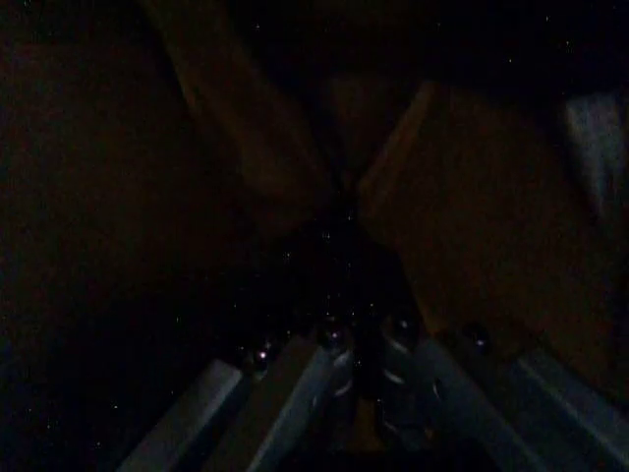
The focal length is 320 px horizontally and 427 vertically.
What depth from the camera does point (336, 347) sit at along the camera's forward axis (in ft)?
0.282

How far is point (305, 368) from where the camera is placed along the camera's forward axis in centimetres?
7.4
